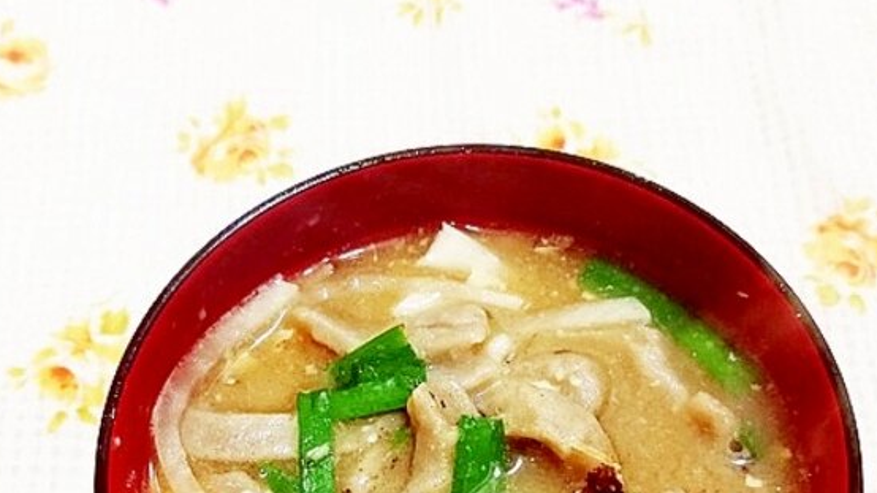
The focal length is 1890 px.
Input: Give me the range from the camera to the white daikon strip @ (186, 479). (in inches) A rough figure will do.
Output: 12in.
